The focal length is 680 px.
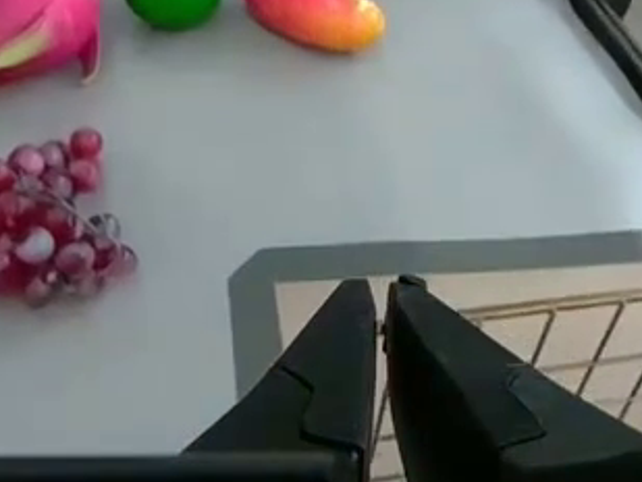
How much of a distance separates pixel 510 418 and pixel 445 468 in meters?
0.01

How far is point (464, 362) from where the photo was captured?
0.08m

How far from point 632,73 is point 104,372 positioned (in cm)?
47.0

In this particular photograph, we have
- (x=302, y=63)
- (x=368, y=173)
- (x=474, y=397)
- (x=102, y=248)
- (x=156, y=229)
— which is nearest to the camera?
(x=474, y=397)

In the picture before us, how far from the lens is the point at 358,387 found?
0.07 meters

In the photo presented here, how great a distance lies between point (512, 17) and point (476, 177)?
0.22m

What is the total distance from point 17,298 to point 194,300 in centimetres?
8.8

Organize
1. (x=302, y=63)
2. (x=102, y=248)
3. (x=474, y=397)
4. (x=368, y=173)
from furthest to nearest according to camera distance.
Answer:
(x=302, y=63)
(x=368, y=173)
(x=102, y=248)
(x=474, y=397)

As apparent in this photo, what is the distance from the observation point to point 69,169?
369 millimetres

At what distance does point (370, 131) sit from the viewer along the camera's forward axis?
0.47 meters

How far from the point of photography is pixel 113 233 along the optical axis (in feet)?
1.13

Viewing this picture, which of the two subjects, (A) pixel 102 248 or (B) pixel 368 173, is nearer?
(A) pixel 102 248

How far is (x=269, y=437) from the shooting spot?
0.06 meters

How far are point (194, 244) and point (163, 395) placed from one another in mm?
93

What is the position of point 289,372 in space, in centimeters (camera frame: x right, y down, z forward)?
(-0.3, 1.4, 7.4)

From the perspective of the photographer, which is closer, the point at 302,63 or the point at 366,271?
the point at 366,271

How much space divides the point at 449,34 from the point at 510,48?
5.2 centimetres

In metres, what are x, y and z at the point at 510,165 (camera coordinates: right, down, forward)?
(0.130, -0.053, 0.464)

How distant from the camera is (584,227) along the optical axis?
0.43 metres

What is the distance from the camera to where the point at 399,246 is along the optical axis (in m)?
0.41

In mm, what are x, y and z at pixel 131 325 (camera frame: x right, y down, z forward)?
(-96, 42, 347)

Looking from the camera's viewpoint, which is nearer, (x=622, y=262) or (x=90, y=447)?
(x=90, y=447)

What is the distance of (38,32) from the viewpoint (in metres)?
0.41
